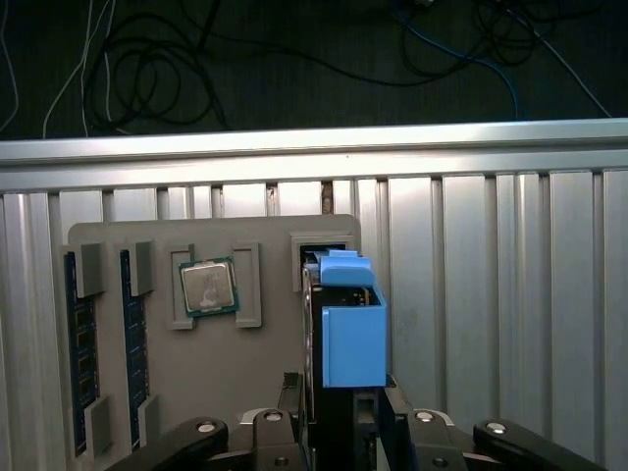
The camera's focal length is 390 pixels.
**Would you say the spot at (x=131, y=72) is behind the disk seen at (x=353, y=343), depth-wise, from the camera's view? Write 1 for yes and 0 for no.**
1

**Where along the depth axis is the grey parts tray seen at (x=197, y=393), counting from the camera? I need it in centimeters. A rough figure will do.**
Close to 28 centimeters.

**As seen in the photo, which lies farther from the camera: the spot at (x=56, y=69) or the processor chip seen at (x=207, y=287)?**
The spot at (x=56, y=69), it's more distant.

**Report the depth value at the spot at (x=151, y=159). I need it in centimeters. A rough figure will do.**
About 28 centimeters.

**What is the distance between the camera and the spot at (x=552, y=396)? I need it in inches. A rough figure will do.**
Its depth is about 11 inches.

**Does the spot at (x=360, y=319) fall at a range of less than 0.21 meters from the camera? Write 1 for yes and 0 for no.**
1

